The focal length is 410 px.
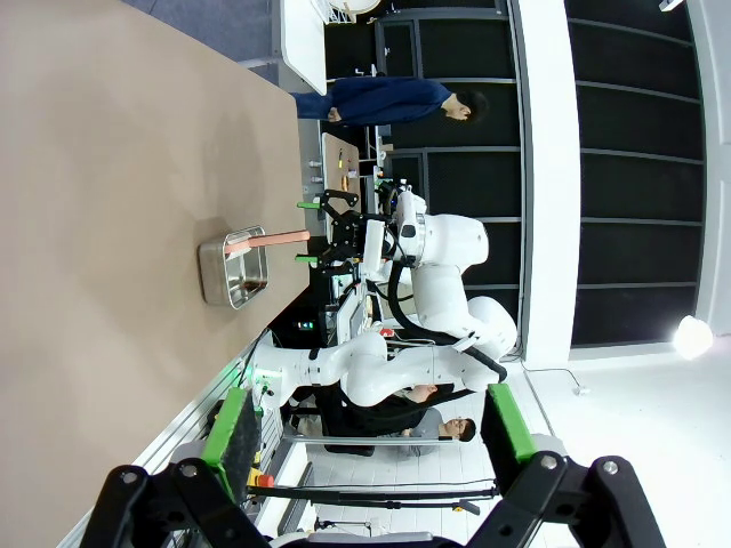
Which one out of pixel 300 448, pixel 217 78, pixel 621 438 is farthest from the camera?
pixel 621 438

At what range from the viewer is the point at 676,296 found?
3913 mm

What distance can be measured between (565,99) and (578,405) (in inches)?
117.62

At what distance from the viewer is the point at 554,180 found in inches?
149.15

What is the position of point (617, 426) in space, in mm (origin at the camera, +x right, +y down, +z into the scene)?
(2249, 1291, 3042)

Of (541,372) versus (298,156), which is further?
(541,372)

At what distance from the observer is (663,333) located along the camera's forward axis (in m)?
4.075

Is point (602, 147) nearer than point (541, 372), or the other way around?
point (602, 147)

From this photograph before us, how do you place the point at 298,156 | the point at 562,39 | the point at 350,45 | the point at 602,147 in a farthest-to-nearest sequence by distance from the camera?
the point at 350,45 → the point at 602,147 → the point at 562,39 → the point at 298,156

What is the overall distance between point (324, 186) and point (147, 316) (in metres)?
1.635

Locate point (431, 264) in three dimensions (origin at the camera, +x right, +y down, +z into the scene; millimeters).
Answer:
(121, -29, 734)

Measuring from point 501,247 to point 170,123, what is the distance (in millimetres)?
4181

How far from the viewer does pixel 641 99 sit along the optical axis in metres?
3.357

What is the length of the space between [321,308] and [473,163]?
2.692 metres

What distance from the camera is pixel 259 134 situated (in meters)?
0.912

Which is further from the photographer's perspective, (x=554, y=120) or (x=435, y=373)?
(x=554, y=120)

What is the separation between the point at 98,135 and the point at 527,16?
423.9 cm

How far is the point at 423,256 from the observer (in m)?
0.708

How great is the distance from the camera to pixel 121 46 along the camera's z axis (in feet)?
1.354

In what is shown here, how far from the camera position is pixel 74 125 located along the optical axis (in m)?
0.356

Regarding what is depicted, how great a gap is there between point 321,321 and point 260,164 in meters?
1.647

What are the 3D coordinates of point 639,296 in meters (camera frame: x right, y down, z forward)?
(3.143, 0.177, 4.012)

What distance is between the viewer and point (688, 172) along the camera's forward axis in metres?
3.478
